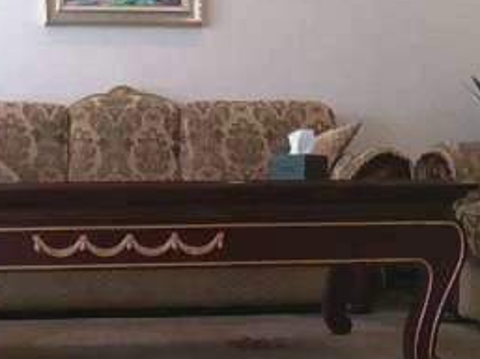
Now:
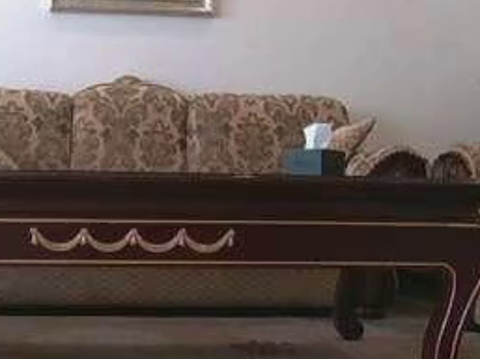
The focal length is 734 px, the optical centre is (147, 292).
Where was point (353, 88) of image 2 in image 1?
[338, 92]
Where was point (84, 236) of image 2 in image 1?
[84, 242]
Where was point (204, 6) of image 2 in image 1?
[193, 16]
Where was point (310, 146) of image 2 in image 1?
[295, 152]
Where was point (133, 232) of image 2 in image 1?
[129, 237]
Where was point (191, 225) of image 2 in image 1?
[183, 229]
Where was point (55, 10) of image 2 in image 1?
[50, 24]
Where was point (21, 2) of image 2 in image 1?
[17, 18]
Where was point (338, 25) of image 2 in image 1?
[324, 31]
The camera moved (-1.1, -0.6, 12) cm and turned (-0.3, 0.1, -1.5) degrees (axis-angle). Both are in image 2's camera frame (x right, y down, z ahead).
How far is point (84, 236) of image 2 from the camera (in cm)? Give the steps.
In image 1: (84, 242)
Lens distortion: small
Without the rotation = (84, 242) rotated by (0.3, -0.1, 1.5) degrees = (84, 236)
Disparity in x = 84 − 84 = 0 px, too small to triangulate
Depth ≈ 161.9 cm
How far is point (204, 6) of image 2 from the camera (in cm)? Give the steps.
In image 1: (193, 16)
Lens distortion: small
Without the rotation = (193, 16) rotated by (0.3, -0.1, 1.5) degrees = (199, 13)
Disparity in y = 13 − 6 = 7 px, too small to triangulate
Depth ≈ 356.6 cm
